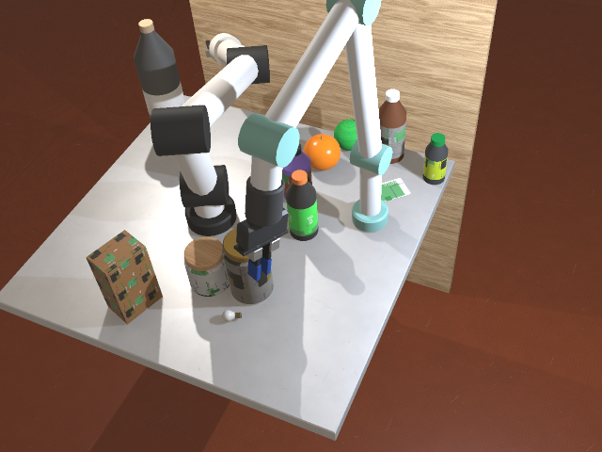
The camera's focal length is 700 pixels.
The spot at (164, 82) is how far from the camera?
5.1 feet

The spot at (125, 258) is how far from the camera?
4.1 feet

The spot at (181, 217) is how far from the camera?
5.0 feet

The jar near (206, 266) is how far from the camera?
4.3 feet

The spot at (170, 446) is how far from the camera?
6.2 feet

